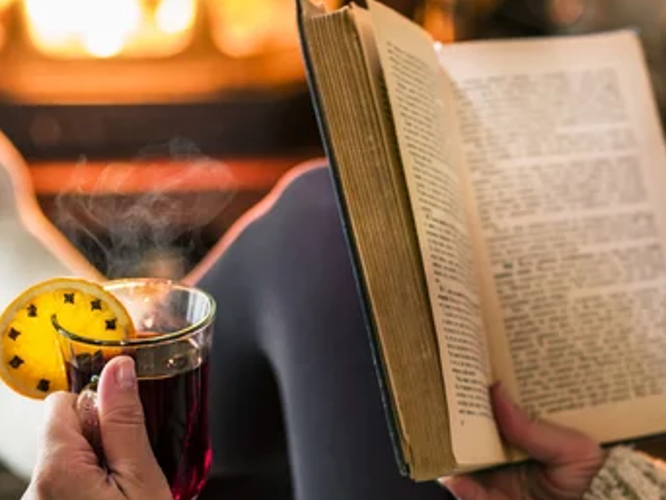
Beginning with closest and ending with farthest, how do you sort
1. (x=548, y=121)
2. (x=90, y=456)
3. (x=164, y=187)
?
(x=90, y=456)
(x=548, y=121)
(x=164, y=187)

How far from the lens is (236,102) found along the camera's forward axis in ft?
6.96

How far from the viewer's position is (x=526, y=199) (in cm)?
80

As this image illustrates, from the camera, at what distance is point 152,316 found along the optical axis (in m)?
0.73

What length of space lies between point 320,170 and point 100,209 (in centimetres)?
125

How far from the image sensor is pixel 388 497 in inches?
30.7

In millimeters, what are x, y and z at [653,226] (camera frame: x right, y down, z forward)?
(209, -15, 850)

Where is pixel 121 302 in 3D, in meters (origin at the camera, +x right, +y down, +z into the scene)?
(-0.12, 0.03, 0.71)

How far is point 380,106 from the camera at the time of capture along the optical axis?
2.17 feet

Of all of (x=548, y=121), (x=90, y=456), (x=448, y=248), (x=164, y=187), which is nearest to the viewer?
(x=90, y=456)

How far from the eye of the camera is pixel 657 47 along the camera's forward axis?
2297 millimetres

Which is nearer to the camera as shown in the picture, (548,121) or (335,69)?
(335,69)

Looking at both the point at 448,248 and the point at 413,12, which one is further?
the point at 413,12

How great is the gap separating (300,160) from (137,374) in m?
1.55

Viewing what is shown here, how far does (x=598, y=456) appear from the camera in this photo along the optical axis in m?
0.76

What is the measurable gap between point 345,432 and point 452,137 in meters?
0.19

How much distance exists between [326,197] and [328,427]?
159 mm

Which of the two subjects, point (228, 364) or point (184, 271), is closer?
point (228, 364)

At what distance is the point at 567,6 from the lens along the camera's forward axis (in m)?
2.24

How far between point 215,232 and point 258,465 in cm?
121

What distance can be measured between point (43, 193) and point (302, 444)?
131 centimetres

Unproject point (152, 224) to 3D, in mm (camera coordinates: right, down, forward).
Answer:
(-296, -42, 2112)

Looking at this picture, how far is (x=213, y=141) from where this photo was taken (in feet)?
6.99
